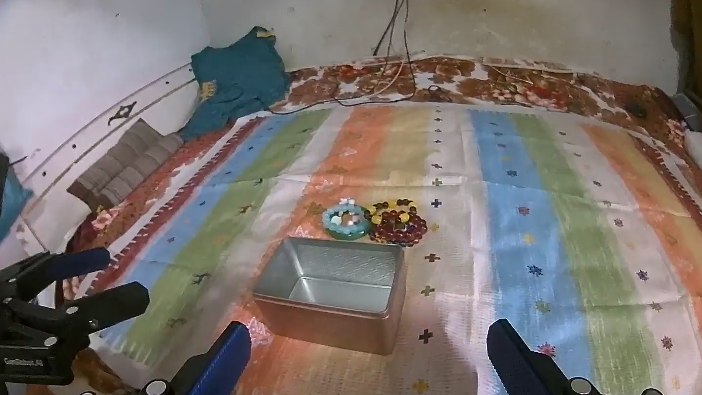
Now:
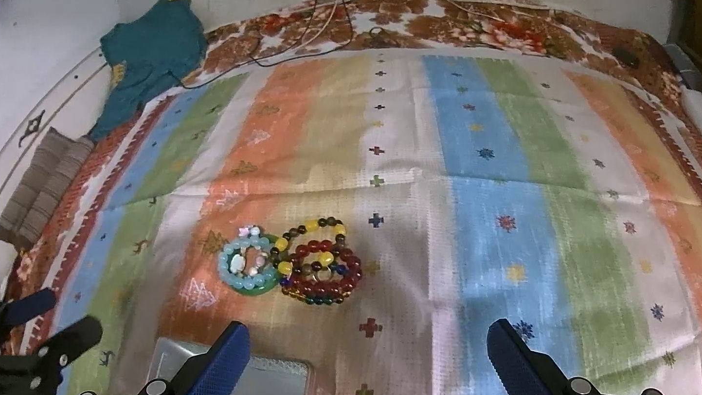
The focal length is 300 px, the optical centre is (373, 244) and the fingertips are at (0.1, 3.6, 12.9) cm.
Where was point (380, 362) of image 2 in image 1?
[438, 275]
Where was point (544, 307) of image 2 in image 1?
[549, 260]
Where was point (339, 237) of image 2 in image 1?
[412, 208]
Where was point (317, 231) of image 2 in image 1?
[395, 206]
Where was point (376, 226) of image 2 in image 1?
[436, 206]
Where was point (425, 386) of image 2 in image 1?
[469, 288]
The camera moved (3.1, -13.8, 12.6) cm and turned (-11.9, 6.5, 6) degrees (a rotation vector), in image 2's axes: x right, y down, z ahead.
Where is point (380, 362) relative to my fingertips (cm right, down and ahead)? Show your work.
Match in image 1: (438, 275)
Lens distortion: small
With the camera's turn undone = (438, 275) rotated by (11.9, -6.5, -6) degrees = (403, 207)
Parallax in y = 207 - 362 = -155 px
Pixels from centre = 207 - 244 = -37 px
Depth = (focal length * move down - pixels from centre * move ahead) / parallax = (300 * (-13.8) - (-37) * 12.6) / (-155) = (-4140 - (-466.2)) / (-155) = -3673.8 / (-155) = 23.7 cm
Right of the camera: about 0.6 cm
Down from the camera: about 9.8 cm
Offset = (right, down, depth) - fingertips = (0.6, 9.8, 23.7) - (0.1, 3.6, 12.9) = (0.5, 6.2, 10.8) cm
Is that point where the fingertips would close? no
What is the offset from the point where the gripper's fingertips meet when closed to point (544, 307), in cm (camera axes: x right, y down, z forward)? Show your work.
Match in image 1: (549, 260)
Lens distortion: too large to triangulate
Depth: about 24.6 cm
Right of the camera: about 16.1 cm
Down from the camera: about 6.0 cm
Offset = (right, down, depth) - fingertips = (16.1, 6.0, 24.6) - (0.1, 3.6, 12.9) = (16.0, 2.4, 11.7) cm
Is that point where the fingertips would close? no
